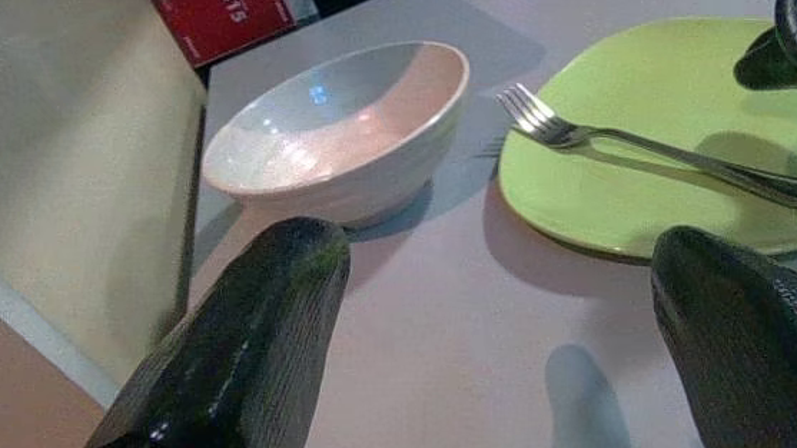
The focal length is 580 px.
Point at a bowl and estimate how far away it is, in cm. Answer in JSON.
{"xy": [339, 133], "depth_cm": 38.7}
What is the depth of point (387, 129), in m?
0.379
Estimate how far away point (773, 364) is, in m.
0.066
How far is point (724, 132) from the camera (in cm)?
30.4
